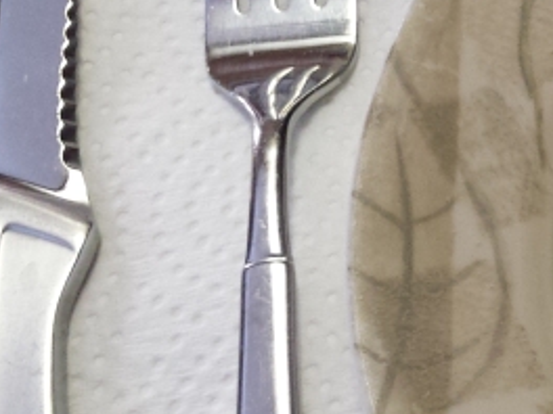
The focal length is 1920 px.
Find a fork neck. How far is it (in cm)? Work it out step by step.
Position in the image: (269, 193)
Edges: (267, 260), (271, 120)
Size in the image = sqrt((271 - 267)**2 + (260 - 120)**2) = 140 px
True size ~ 2.3 cm
Depth = focal length * true size / size in the image = 1920 * 2.3 / 140 = 31.5 cm
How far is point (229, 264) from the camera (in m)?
0.32
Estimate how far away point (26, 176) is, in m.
0.32
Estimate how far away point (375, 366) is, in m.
0.28
